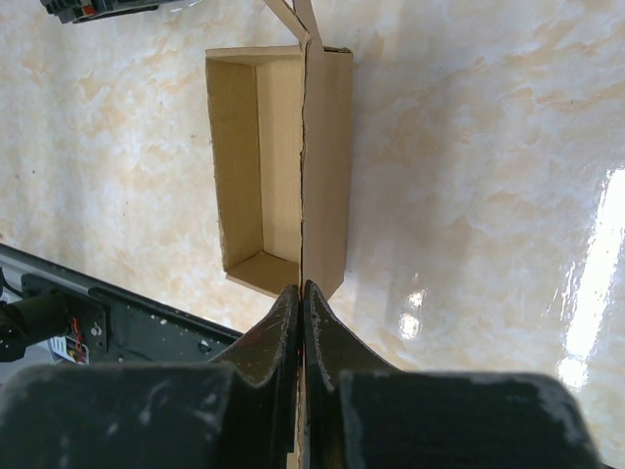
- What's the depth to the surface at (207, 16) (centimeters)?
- 35.8 cm.
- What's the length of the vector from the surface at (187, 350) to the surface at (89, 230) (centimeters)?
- 21.2 cm.
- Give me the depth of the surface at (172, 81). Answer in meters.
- 0.391 m.
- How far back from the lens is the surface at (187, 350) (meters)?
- 0.446 m.
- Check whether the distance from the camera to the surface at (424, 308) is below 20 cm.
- No.
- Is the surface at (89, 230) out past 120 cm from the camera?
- No.
